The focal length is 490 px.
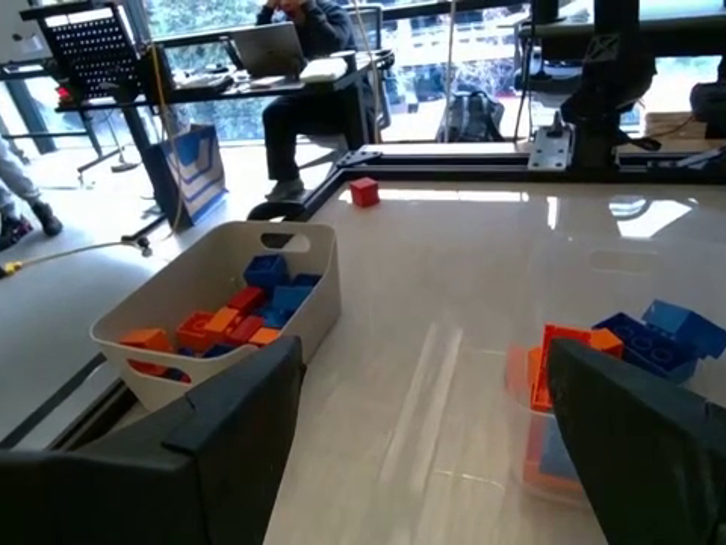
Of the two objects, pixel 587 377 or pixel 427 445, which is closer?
pixel 587 377

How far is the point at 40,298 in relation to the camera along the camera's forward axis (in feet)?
7.925

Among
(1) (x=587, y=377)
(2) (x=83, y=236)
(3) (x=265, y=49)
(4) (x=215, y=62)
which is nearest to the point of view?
(1) (x=587, y=377)

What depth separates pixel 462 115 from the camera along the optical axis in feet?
10.965

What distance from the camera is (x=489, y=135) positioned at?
3.276 m

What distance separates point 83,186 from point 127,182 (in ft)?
1.177

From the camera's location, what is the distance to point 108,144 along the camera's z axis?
385.0 centimetres

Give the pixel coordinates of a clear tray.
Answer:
[634,324]

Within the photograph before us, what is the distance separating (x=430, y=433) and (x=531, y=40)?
3.114 feet

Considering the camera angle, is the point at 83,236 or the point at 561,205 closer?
the point at 561,205

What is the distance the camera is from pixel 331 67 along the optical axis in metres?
2.157

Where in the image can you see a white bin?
[218,309]

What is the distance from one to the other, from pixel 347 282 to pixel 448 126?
296.4 centimetres

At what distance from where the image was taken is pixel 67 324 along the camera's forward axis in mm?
2174

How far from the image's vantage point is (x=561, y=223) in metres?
0.573

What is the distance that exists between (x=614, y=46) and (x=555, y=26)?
0.462 meters

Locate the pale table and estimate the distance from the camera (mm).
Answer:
(452, 288), 494 mm

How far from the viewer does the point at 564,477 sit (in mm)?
273

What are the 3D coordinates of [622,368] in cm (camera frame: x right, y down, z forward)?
(4.6, 1.7, 8.5)

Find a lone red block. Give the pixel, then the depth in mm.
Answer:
[362, 193], 677 mm

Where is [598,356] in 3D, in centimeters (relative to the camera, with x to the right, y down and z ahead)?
(4.4, 1.6, 9.1)
